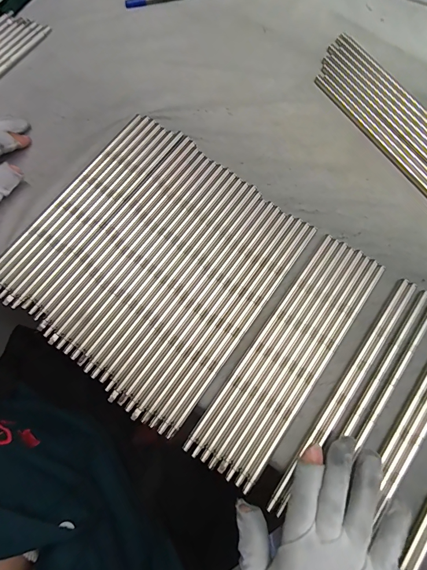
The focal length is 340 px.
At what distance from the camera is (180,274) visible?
0.31 meters

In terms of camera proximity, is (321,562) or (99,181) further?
(99,181)

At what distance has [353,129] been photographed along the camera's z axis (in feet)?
1.19

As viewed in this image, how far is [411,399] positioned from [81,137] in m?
0.40

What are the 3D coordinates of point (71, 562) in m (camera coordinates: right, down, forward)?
(-0.089, 0.175, 0.213)

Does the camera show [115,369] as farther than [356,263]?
No

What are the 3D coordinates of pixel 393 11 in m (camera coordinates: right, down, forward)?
(0.219, -0.333, 0.414)

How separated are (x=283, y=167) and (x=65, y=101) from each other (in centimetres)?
24.5

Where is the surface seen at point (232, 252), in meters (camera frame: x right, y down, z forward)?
(0.018, -0.030, 0.315)

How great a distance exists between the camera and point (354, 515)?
23.7 centimetres

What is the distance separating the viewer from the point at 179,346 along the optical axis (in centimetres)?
28.9

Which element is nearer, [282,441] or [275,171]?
[282,441]

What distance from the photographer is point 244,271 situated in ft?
1.02

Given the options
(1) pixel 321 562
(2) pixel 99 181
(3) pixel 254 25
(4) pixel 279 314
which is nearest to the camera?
(1) pixel 321 562

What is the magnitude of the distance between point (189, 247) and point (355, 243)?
0.16 metres

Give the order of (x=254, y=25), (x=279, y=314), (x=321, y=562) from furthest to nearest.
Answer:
(x=254, y=25), (x=279, y=314), (x=321, y=562)

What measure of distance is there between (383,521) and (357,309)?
6.26 inches

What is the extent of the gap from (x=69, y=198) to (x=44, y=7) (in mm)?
270

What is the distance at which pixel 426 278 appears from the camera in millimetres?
317

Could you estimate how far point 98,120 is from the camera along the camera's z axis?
35.7cm

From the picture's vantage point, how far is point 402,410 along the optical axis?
0.28m

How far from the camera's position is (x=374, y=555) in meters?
0.23

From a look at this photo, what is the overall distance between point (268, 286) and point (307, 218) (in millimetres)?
81
